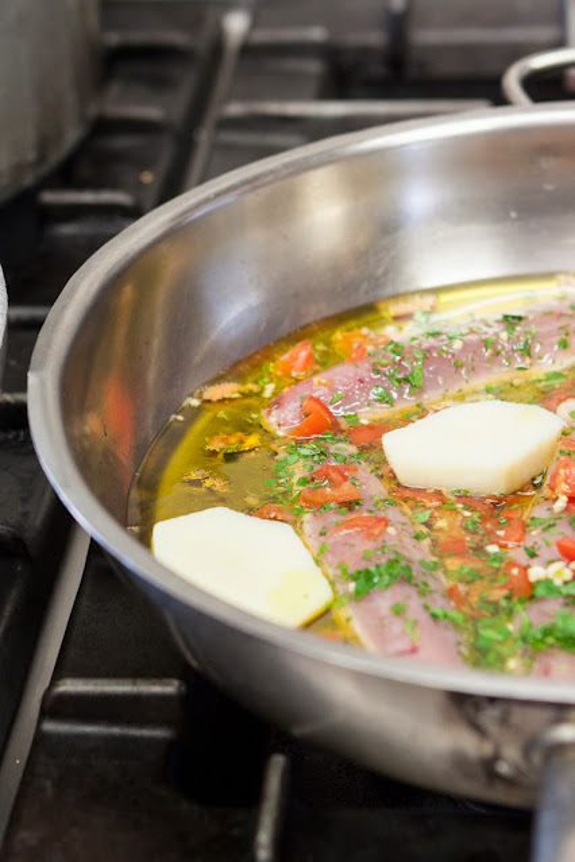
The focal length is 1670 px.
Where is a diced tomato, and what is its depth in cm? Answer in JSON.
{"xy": [330, 495], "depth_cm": 55.8}
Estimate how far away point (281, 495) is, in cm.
57.0
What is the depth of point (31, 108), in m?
0.708
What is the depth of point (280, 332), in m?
0.655
